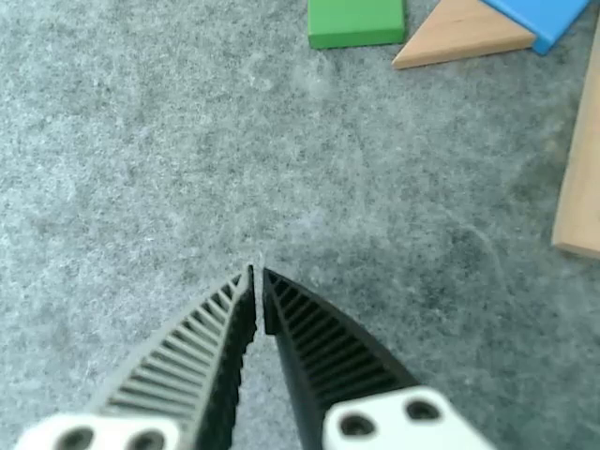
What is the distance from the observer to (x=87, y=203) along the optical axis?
0.10 meters

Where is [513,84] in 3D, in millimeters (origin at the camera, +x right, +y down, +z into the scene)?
(49, -30, 94)

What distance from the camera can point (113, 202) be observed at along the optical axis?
0.329ft

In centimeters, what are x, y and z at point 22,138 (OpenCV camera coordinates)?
(-6.6, -2.0, 10.5)

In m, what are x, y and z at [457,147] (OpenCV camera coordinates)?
(0.036, -0.016, 0.093)

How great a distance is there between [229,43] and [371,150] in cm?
4.3

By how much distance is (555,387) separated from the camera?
83 millimetres

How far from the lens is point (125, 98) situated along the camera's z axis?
104 mm

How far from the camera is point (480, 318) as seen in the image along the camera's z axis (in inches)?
3.42

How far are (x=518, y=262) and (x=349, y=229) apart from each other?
0.115ft

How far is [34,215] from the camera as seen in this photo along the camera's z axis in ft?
0.34

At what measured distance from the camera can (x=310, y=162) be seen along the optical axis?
9.6cm

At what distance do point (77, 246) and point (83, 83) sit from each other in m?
0.04

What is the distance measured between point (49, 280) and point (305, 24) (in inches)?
3.32

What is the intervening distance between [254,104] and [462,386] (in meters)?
0.07

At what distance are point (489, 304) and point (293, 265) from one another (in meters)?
0.04

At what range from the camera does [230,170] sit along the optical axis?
0.10 m

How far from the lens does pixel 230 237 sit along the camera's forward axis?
0.315 ft
